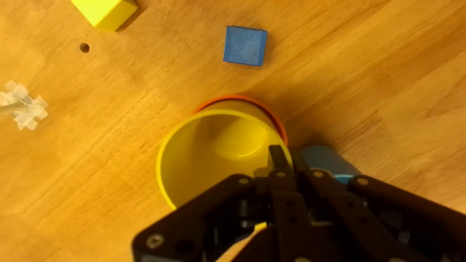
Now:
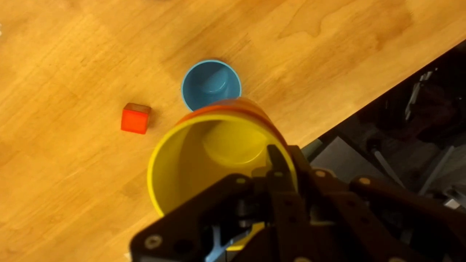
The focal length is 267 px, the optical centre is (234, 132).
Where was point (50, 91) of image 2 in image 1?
[100, 182]
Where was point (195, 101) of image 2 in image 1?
hidden
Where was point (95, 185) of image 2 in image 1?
out of view
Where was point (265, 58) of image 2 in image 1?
[401, 144]
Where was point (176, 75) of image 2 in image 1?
hidden
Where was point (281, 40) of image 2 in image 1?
[430, 120]
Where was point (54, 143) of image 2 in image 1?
[101, 242]
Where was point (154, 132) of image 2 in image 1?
hidden
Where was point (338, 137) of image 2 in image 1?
hidden
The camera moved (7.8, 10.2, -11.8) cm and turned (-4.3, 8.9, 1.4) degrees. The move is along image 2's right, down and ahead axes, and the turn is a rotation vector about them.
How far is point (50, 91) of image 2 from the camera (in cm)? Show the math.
In image 1: (100, 182)
Lens distortion: small
With the camera's turn undone = (100, 182) rotated by (4.3, -8.9, -1.4) degrees = (47, 169)
Parallax in y = 169 − 91 = 78 px
Pixels from centre = 169 − 132 = 37 px
Depth = (focal length × move down − pixels from centre × move ahead) / parallax = (267 × 10.2 − 37 × (-11.8)) / 78 = (2723.4 − (-436.6)) / 78 = 3160 / 78 = 40.5 cm
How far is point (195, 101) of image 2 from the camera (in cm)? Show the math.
In image 1: hidden, so can't triangulate
Depth ≈ 37.3 cm
